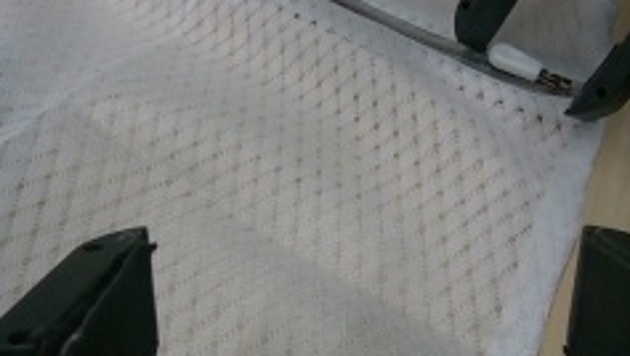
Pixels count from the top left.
From the camera's viewpoint, the farther of the surface at column 134, row 352 and the surface at column 602, row 184 is the surface at column 602, row 184.
The distance from the camera to the surface at column 402, row 205 comes out to 16.8 cm.
The direct distance between the surface at column 602, row 184 and the surface at column 139, row 280 works out to 15.1 cm.
Along the optical axis, the surface at column 493, row 320 is offset behind the surface at column 139, row 280 by 5.7 cm.
Seen from the camera, the surface at column 439, row 264 lies at a depth of 15.7 cm.
Measured from the camera, the surface at column 280, row 298 is 14.6 cm away.
The surface at column 493, row 320 lies at a distance from the surface at column 280, row 298 of about 5.5 cm.
